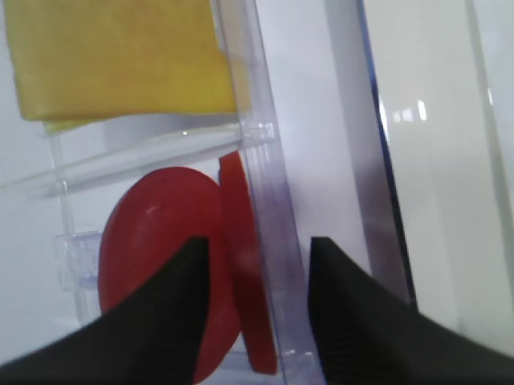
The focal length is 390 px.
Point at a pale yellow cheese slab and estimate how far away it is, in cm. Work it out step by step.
Pixel: (120, 57)
Endpoints: (12, 61), (226, 61)
Apparent size = 226 - 12 = 214 px
True size: about 8.0 cm
Distance = focal length * true size / apparent size = 390 * 8.0 / 214 = 14.6 cm
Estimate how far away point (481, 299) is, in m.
0.146
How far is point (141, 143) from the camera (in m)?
0.235
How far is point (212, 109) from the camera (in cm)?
17.0
